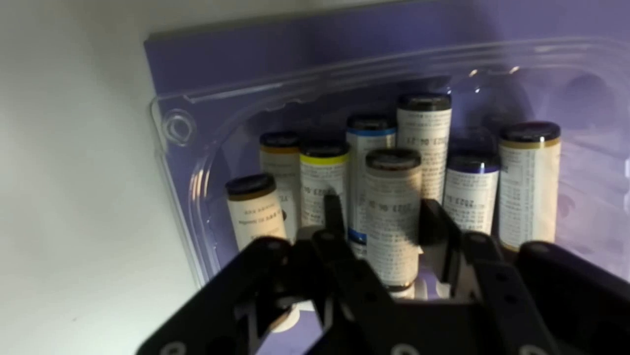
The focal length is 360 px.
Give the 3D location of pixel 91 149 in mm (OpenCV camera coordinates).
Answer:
(-138, -18, 222)

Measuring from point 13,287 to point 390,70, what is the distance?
1.016 ft

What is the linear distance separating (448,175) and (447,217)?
0.102 feet

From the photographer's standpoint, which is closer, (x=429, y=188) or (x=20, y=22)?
(x=429, y=188)

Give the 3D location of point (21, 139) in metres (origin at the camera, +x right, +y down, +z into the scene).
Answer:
(-0.186, -0.025, 0.228)

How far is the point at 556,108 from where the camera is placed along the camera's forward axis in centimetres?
17.3

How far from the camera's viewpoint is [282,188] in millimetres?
180

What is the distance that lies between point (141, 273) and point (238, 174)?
10.6 centimetres

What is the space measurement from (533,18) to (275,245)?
153 mm

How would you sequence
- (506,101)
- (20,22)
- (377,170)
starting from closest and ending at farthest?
1. (377,170)
2. (506,101)
3. (20,22)

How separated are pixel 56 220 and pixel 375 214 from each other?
218 mm

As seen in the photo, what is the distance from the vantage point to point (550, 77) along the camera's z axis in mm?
170

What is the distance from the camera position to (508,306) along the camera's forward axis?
85mm

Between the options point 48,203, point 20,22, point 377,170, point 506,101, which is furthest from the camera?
point 48,203

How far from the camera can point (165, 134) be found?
0.693ft

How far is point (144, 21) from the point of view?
0.193m

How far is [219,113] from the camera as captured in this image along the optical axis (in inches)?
7.94

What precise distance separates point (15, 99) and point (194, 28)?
0.127 m

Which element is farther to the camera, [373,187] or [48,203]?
[48,203]

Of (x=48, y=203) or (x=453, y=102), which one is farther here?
(x=48, y=203)

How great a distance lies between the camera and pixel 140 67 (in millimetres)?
201

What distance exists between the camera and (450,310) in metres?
0.094

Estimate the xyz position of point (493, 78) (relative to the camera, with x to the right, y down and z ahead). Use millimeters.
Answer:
(85, -48, 174)
